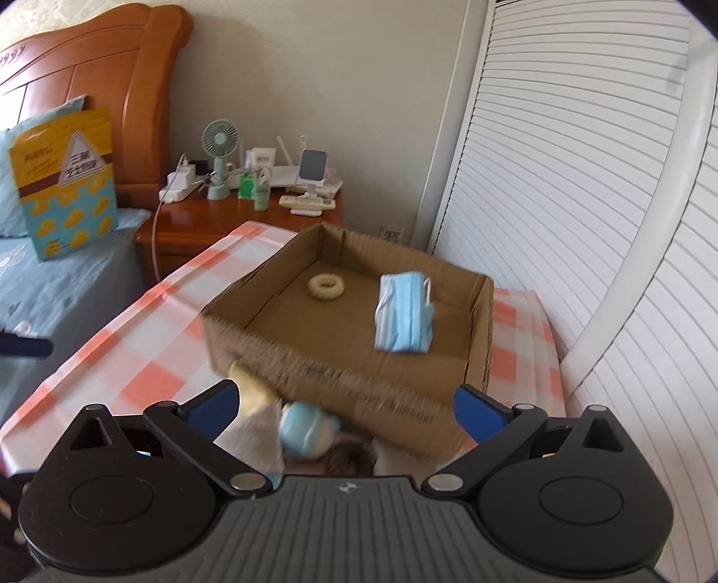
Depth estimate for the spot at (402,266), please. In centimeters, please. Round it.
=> 46
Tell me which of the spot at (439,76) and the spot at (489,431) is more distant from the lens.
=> spot at (439,76)
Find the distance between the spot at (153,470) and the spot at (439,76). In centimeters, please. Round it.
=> 109
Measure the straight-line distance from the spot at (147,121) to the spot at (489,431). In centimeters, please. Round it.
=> 95
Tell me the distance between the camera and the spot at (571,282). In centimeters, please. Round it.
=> 45
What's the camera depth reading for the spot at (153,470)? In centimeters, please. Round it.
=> 5
